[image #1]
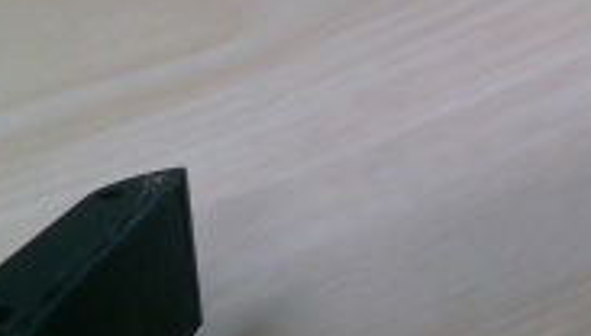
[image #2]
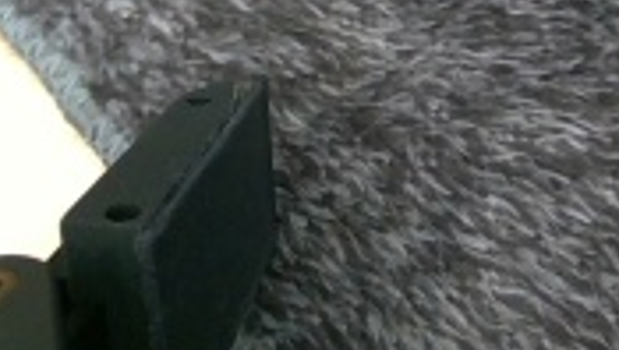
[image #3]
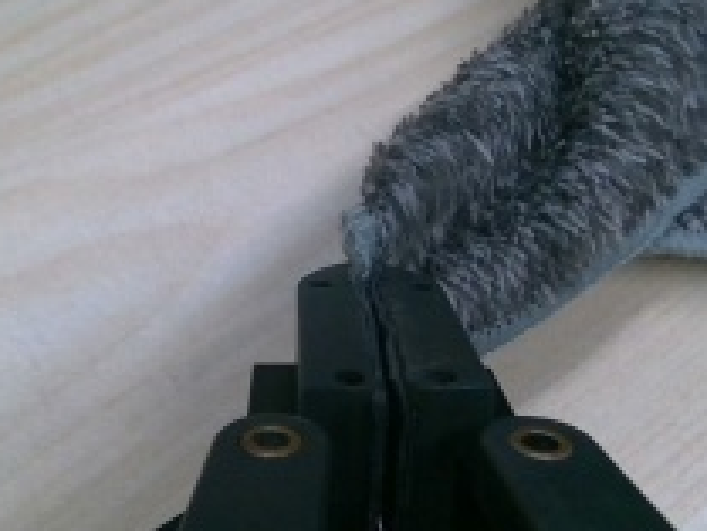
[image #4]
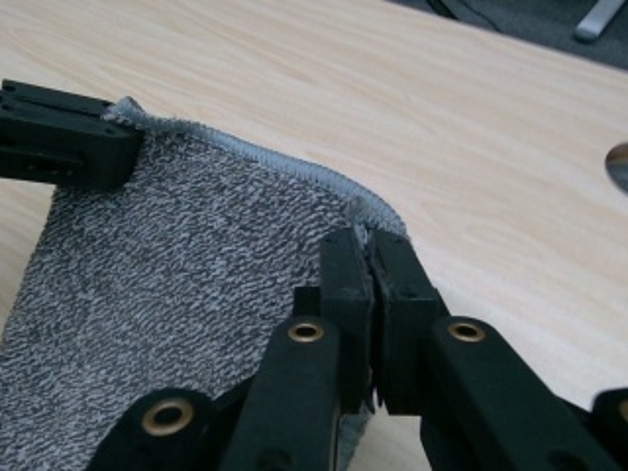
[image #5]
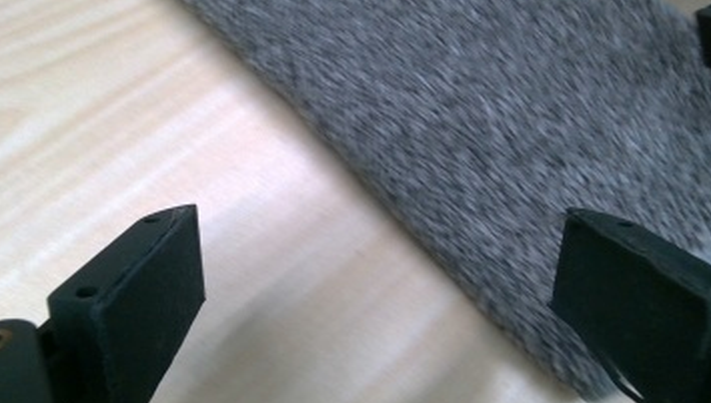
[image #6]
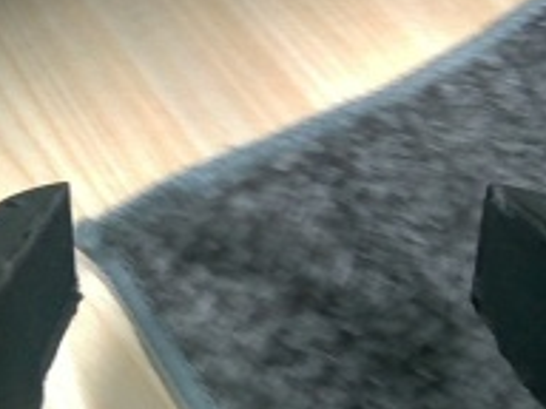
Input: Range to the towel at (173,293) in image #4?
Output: 13.9 cm.
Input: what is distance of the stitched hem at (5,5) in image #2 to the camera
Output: 16.5 cm.
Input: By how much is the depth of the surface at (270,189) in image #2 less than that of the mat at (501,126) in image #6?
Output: 2.5 cm.
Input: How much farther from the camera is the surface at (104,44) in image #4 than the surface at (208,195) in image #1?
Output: 20.3 cm.
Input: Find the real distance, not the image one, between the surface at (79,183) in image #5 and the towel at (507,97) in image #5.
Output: 13.4 cm.
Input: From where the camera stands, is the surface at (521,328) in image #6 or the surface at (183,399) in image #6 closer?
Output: The surface at (521,328) in image #6.
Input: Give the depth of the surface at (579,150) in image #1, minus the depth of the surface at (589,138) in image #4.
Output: -13.1 cm.
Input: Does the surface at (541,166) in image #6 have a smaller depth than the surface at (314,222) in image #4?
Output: No.
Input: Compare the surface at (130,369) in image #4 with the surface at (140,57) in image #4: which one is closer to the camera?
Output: The surface at (130,369) in image #4.
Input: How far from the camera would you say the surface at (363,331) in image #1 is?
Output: 10.6 cm.
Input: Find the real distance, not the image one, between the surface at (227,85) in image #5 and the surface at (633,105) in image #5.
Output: 13.3 cm.
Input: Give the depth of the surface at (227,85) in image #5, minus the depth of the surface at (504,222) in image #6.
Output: 5.6 cm.
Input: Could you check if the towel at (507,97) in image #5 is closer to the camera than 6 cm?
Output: No.
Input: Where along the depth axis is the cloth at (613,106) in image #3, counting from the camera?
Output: 13.4 cm.
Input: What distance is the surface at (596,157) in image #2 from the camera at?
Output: 14.0 cm.
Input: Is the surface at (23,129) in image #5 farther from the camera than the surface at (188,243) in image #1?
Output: Yes.
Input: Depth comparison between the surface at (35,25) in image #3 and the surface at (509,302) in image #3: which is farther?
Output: The surface at (35,25) in image #3.
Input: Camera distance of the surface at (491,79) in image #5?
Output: 14.2 cm.
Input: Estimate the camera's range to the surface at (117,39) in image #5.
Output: 15.1 cm.
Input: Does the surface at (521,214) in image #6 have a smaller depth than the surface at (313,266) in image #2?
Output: Yes.
